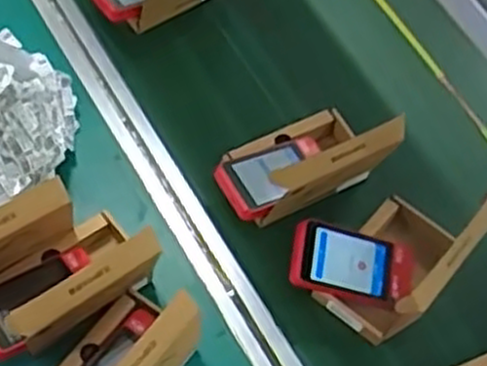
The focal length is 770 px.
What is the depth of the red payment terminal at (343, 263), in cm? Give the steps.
Edges: (291, 249), (412, 280)
True size ~ 11.8 cm
Size in the image = sqrt((412 - 291)**2 + (280 - 249)**2) = 125 px
Depth = focal length * true size / size in the image = 770 * 11.8 / 125 = 72.7 cm
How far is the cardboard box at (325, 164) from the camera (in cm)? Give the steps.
Edges: (253, 210), (404, 139)
True size ~ 16.1 cm
Size in the image = sqrt((404 - 253)**2 + (210 - 139)**2) = 167 px
Depth = focal length * true size / size in the image = 770 * 16.1 / 167 = 74.2 cm
